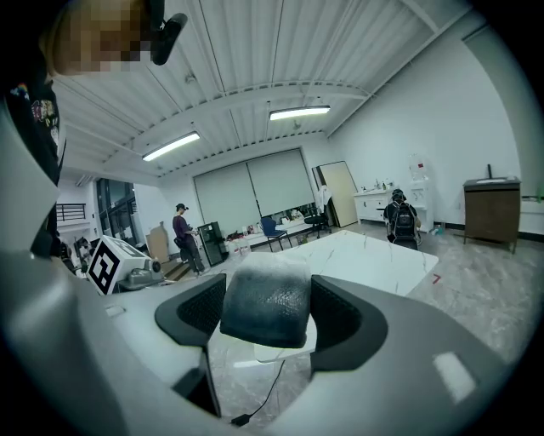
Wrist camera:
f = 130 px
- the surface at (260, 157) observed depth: 386.3 cm
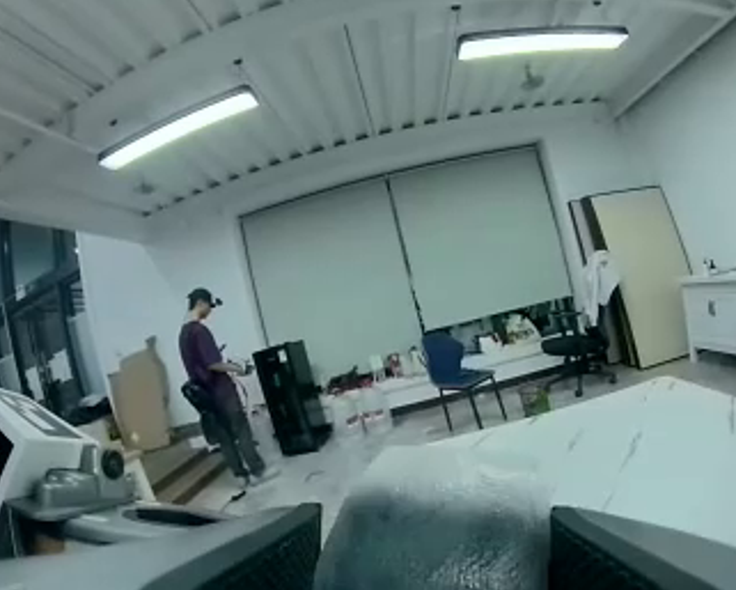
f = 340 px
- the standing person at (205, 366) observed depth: 281.8 cm
